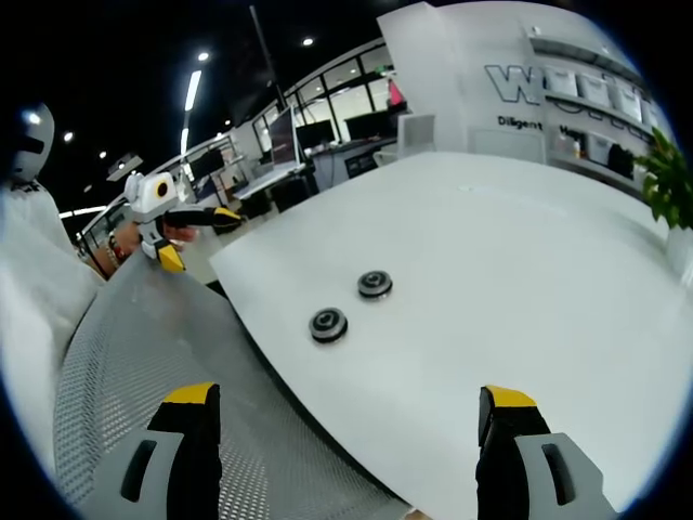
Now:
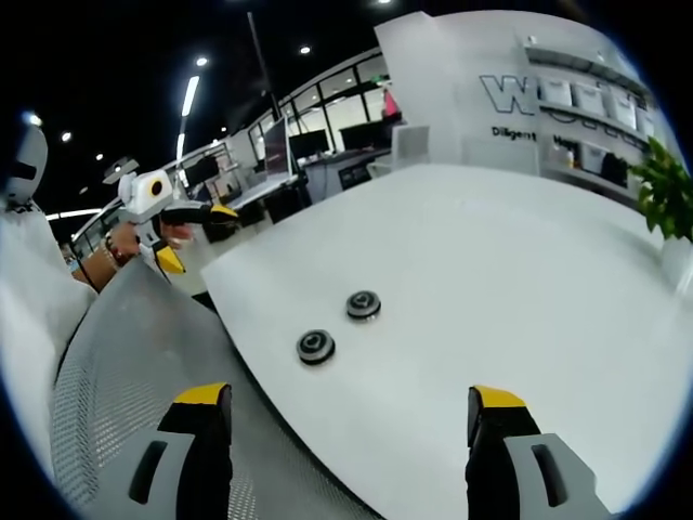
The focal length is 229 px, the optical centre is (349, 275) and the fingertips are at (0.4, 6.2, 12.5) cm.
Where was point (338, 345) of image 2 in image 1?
[351, 323]
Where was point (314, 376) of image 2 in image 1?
[327, 355]
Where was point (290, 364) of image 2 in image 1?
[303, 342]
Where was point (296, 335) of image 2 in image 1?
[308, 313]
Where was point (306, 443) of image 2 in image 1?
[325, 427]
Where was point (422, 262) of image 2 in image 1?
[432, 244]
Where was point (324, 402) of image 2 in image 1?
[337, 380]
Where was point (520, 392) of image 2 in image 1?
[529, 391]
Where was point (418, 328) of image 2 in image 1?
[430, 307]
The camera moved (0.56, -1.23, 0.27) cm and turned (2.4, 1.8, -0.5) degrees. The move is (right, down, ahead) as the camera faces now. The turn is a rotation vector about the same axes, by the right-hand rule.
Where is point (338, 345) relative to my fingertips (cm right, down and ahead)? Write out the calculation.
In image 1: (351, 323)
Lens distortion: too large to triangulate
Estimated depth ≈ 25.7 cm
Right of the camera ≈ -1.3 cm
Down from the camera ≈ 8.1 cm
Offset = (right, down, depth) − fingertips = (-1.3, 8.1, 25.7) − (0.4, 6.2, 12.5) = (-1.7, 1.9, 13.2) cm
Is that point where the fingertips would close? no
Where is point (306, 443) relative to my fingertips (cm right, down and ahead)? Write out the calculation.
In image 1: (325, 427)
Lens distortion: too large to triangulate
Estimated depth ≈ 16.4 cm
Right of the camera ≈ -3.9 cm
Down from the camera ≈ 15.2 cm
Offset = (right, down, depth) − fingertips = (-3.9, 15.2, 16.4) − (0.4, 6.2, 12.5) = (-4.3, 9.0, 3.9) cm
Is that point where the fingertips would close? no
